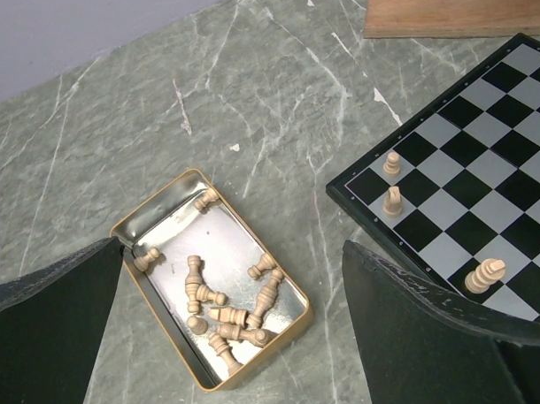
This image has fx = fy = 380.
Suppose the picture is rotated 270 degrees clockwise. Is the gold-rimmed rectangular metal tin at (167, 225) then in the top or bottom half? Answer in JSON.
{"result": "bottom"}
To remove the part of the board at (508, 179) from the shot by discarding one half, right or left, which half goes? Answer in JSON.
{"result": "right"}
